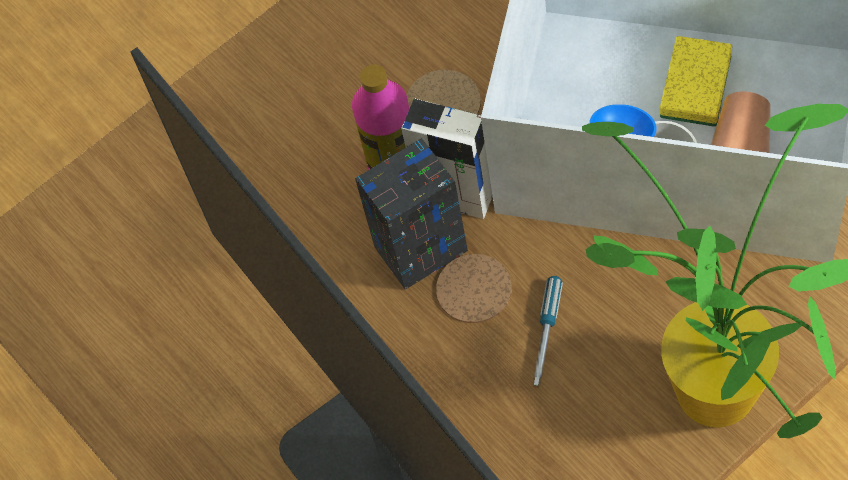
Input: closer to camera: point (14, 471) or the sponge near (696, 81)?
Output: The sponge near (696, 81).
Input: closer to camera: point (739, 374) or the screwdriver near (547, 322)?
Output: Point (739, 374).
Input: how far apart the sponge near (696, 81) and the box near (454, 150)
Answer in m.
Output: Approx. 0.35 m.
